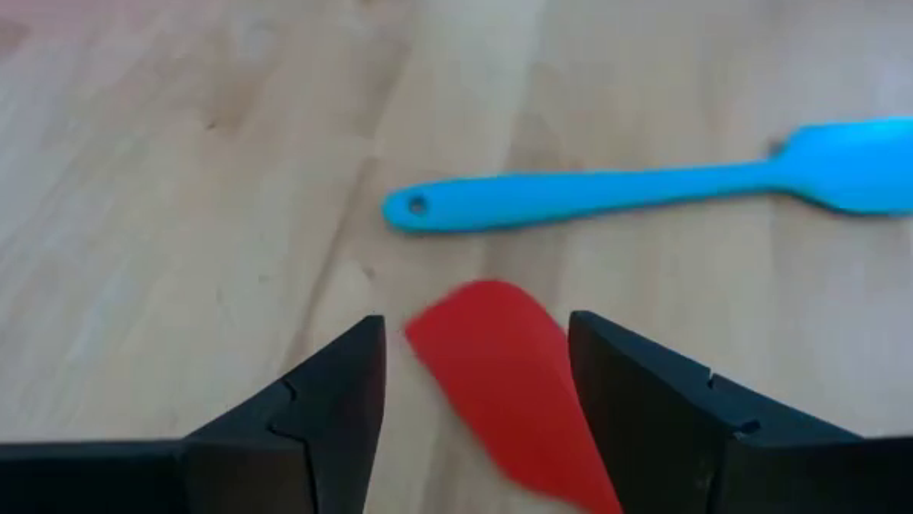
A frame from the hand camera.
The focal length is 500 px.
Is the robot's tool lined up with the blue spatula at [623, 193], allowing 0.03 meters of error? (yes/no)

No

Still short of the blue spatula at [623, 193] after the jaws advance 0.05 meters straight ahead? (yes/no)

Yes

